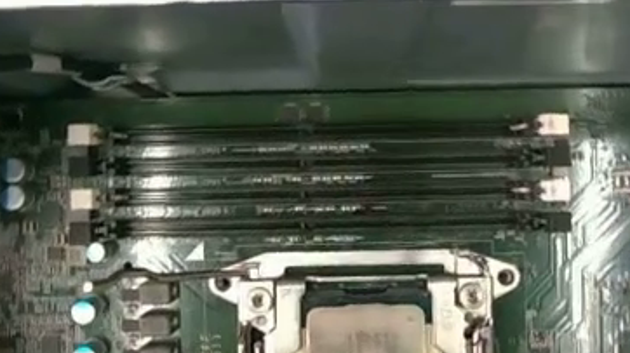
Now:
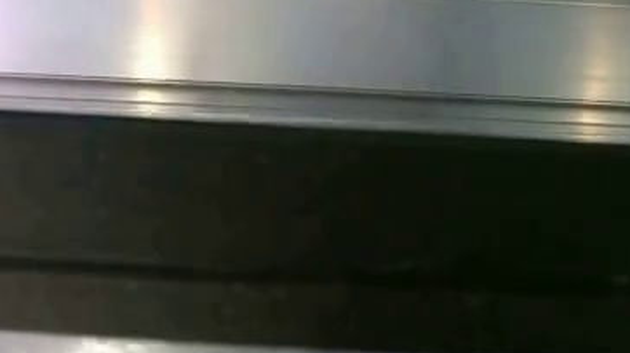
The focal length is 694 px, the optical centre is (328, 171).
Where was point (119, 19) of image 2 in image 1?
out of view
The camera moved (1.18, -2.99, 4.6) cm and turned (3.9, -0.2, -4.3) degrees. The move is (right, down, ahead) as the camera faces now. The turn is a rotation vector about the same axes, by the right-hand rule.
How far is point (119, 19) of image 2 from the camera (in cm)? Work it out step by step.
In image 1: out of view, so can't triangulate
Depth by eye ≈ 22.2 cm
